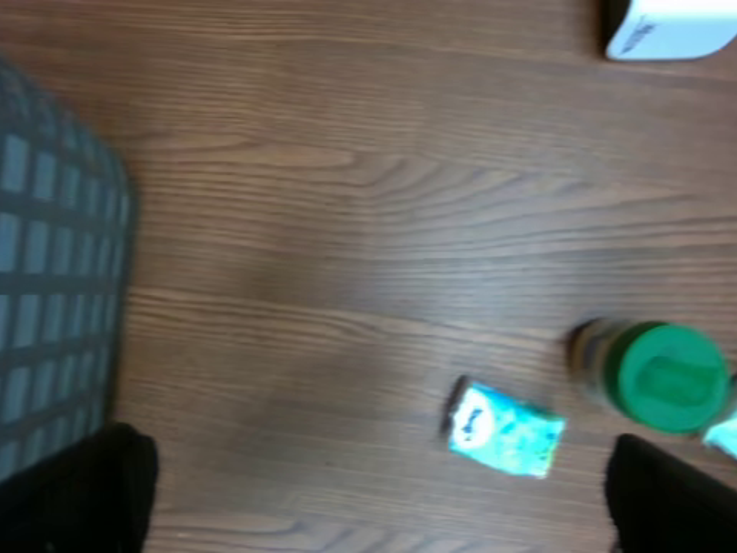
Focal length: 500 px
depth at the spot at pixel x=217, y=169 = 390 mm
the spot at pixel x=656, y=300 to the spot at pixel x=467, y=155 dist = 183 mm
the spot at pixel x=467, y=155 distance from lens = 385 mm
the spot at pixel x=180, y=421 observed depth = 384 mm
camera range to the spot at pixel x=684, y=85 = 383 mm
Euclidean the spot at pixel x=630, y=142–the spot at pixel x=217, y=169 = 322 mm
the spot at pixel x=571, y=226 distance from lens = 381 mm
